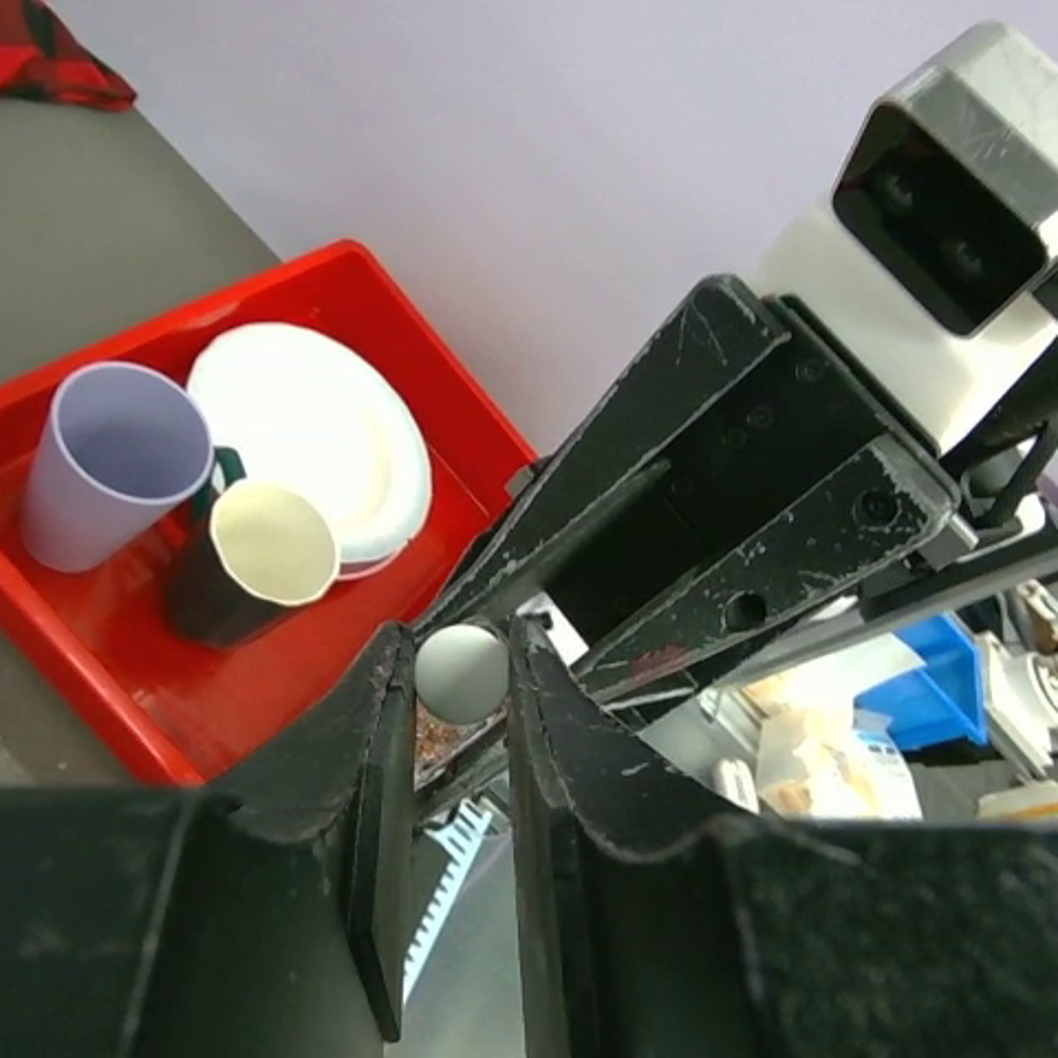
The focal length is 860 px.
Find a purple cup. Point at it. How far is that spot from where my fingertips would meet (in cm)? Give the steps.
Where the fingertips would meet: at (462, 641), depth ≈ 14.9 cm
Purple cup: at (124, 446), depth ≈ 51.7 cm
Ahead = object depth − fingertip depth = 51.7 − 14.9 = 36.8 cm
Right of the fingertips ≈ -20.1 cm
Down from the fingertips ≈ -7.0 cm
Straight-line distance = √(ahead² + right² + down²) = √(36.8² + (-20.1)² + (-7.0)²) = 42.5 cm
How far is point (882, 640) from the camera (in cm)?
86.6
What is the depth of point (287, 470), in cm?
65.6
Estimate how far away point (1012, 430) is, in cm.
23.5
